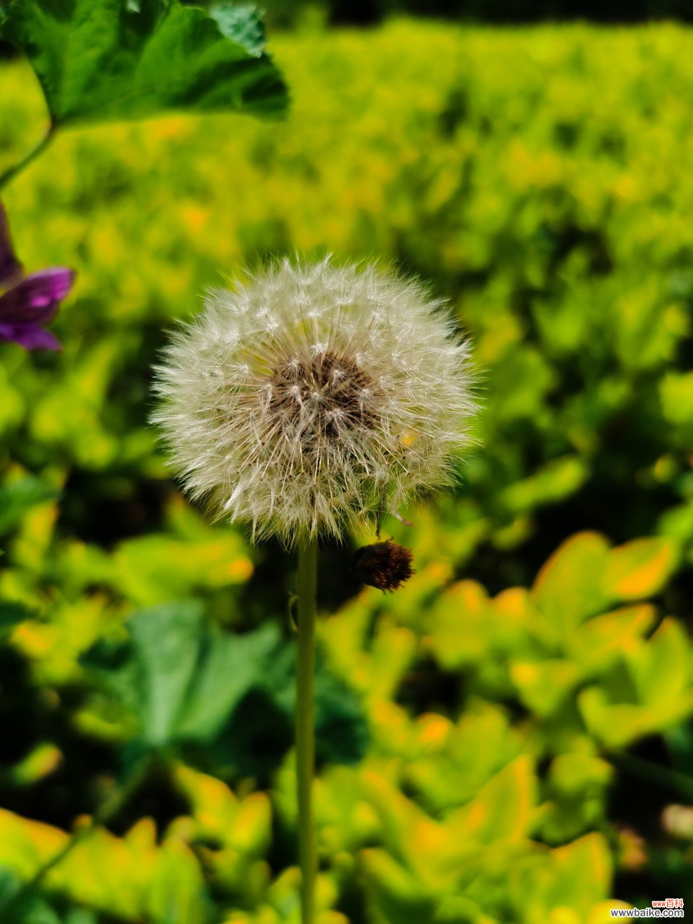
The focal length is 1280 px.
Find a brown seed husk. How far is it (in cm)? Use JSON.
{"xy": [384, 565], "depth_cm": 16.7}
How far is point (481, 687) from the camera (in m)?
0.268
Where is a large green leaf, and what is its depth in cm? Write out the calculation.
Location: (221, 689)
Edges: (93, 648), (365, 733)
Apparent size = √((365 − 93)² + (733 − 648)²) = 285 px
Physical size ≈ 5.6 cm
Depth = focal length × physical size ÷ apparent size = 1280 × 5.6 ÷ 285 = 25.2 cm
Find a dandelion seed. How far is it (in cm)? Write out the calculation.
Location: (316, 398)
Edges: (161, 429), (469, 368)
Apparent size = √((469 − 161)² + (429 − 368)²) = 314 px
Physical size ≈ 4.5 cm
Depth = focal length × physical size ÷ apparent size = 1280 × 4.5 ÷ 314 = 18.3 cm
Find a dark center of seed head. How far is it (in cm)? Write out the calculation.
Location: (323, 393)
Edges: (270, 384), (373, 403)
Apparent size = √((373 − 270)² + (403 − 384)²) = 105 px
Physical size ≈ 1.5 cm
Depth = focal length × physical size ÷ apparent size = 1280 × 1.5 ÷ 105 = 18.3 cm
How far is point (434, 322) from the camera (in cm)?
19.8
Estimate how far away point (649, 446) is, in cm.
34.4
